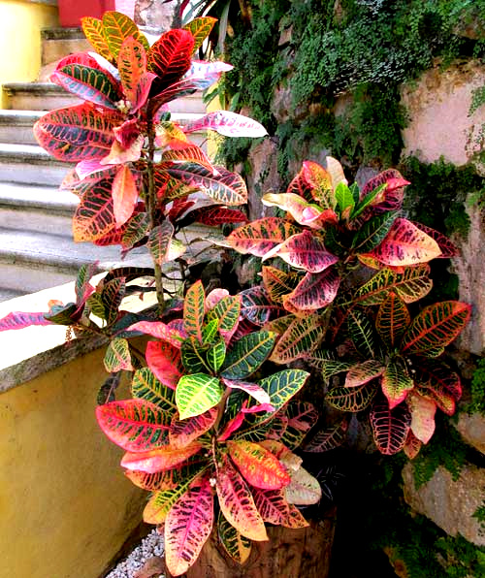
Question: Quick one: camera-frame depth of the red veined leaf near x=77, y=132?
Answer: 1.86 metres

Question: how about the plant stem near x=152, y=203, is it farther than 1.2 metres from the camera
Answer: yes

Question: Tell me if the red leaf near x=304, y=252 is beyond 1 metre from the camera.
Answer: yes

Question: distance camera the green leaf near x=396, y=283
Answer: 1.87 metres

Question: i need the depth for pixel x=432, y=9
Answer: 1.88 metres

